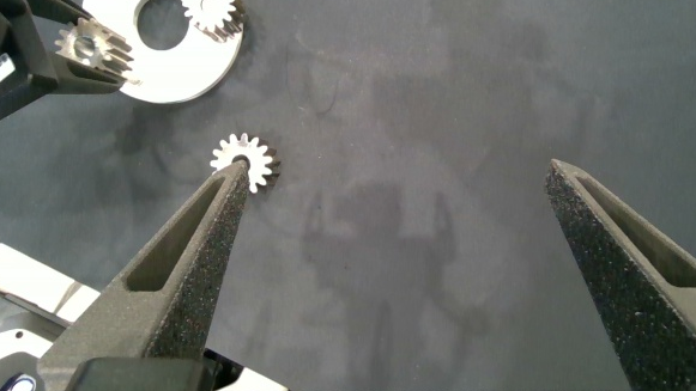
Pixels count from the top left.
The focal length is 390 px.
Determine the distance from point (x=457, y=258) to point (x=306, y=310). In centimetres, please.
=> 14
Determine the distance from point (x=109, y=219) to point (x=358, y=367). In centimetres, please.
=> 26
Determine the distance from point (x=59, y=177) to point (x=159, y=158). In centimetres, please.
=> 10
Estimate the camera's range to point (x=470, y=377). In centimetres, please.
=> 34
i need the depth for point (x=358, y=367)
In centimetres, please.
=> 35
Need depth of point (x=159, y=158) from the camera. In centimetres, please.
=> 35
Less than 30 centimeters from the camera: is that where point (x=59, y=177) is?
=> No.
